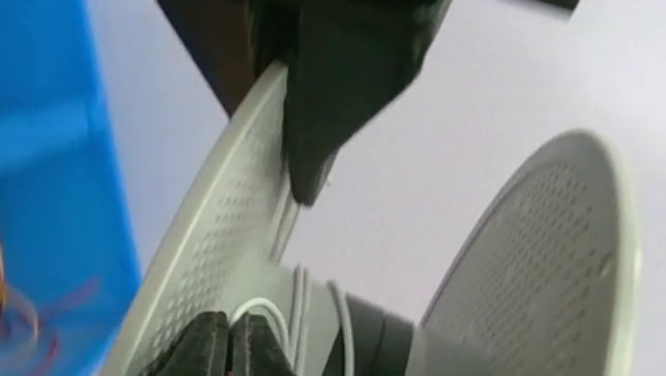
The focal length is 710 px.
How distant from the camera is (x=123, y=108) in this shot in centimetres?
52.6

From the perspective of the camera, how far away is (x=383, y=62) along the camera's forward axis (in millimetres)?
122

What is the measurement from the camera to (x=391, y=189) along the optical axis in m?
0.55

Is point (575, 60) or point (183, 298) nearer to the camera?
point (183, 298)

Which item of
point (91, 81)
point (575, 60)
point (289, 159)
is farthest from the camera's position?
point (575, 60)

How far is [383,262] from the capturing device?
1.841ft

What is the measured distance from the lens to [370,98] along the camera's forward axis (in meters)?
0.13

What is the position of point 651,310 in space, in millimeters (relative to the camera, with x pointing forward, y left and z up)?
(569, -237, -94)

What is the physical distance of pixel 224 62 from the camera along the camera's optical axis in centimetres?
13.8

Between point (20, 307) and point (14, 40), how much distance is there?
194 millimetres

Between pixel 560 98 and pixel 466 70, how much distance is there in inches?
2.68

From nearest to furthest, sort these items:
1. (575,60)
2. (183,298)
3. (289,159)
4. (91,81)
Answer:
(183,298)
(289,159)
(91,81)
(575,60)

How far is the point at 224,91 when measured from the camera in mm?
147

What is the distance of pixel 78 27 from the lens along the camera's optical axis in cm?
47.5

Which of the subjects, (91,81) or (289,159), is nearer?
(289,159)

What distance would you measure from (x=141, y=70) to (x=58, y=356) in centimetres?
21.7

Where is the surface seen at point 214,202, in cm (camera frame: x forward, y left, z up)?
(12.7, 2.2, -0.3)

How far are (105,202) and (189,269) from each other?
40.2 centimetres

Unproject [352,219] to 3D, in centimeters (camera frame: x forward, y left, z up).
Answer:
(55.1, -1.3, -2.5)

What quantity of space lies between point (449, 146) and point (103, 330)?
279 mm

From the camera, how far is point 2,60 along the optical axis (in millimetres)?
476
